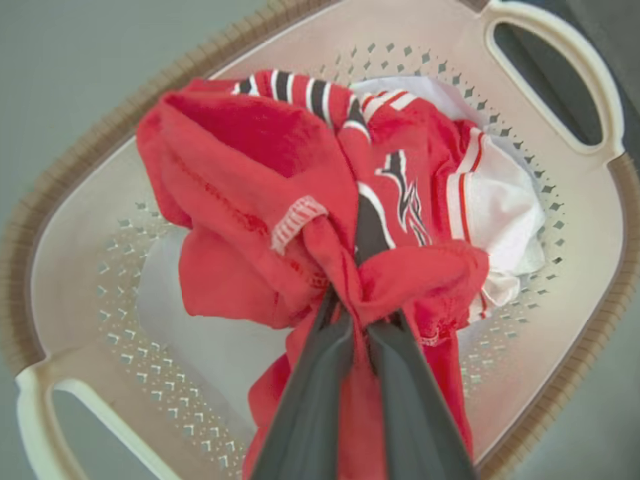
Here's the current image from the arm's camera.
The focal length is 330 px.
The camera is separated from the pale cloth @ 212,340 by 22.7 centimeters.
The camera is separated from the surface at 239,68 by 17.7 centimeters.
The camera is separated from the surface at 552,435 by 29.6 centimeters.
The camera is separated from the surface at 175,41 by 32.0 centimeters.
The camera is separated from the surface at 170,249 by 23.0 centimeters.
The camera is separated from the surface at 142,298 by 21.9 centimeters.
